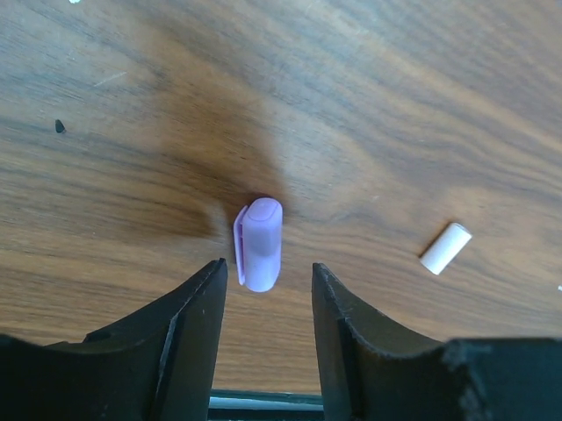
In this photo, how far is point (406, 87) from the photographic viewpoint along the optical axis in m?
0.14

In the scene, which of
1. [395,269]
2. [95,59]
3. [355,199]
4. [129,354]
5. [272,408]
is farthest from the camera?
[272,408]

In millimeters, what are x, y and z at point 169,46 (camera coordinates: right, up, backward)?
(-39, 57, -115)

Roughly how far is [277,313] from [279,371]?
0.207ft

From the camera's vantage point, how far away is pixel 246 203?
157mm

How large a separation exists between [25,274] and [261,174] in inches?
4.49

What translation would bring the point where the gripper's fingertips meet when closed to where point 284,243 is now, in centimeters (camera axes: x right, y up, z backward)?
(0.7, 0.9, -2.7)

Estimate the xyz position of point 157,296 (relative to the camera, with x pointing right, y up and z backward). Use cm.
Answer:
(-6.6, -4.2, -17.5)

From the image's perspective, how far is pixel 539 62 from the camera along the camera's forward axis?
15.2cm

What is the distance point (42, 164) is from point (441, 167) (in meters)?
0.17

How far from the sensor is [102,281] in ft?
0.53

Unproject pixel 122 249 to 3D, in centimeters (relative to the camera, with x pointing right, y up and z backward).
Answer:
(-7.5, -1.6, -15.5)

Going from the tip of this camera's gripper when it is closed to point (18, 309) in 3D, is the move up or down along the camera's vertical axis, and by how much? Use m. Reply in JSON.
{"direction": "down", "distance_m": 0.021}

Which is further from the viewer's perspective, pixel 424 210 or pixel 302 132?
pixel 424 210

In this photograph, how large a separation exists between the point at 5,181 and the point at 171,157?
0.199ft

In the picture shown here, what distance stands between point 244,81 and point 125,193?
0.07 m

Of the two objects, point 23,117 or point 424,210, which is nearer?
point 23,117

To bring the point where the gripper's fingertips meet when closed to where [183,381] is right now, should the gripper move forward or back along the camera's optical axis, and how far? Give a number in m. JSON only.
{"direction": "back", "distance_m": 0.064}

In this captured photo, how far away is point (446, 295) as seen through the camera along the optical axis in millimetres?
235

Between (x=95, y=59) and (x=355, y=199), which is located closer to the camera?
(x=95, y=59)

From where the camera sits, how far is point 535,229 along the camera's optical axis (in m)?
0.22

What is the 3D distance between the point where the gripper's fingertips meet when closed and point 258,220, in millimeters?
22

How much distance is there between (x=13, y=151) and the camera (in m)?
0.12

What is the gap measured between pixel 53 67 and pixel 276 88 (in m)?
0.07

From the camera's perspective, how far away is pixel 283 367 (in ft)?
0.78

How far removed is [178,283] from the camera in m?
0.17

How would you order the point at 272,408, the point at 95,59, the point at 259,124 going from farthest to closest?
the point at 272,408 → the point at 259,124 → the point at 95,59
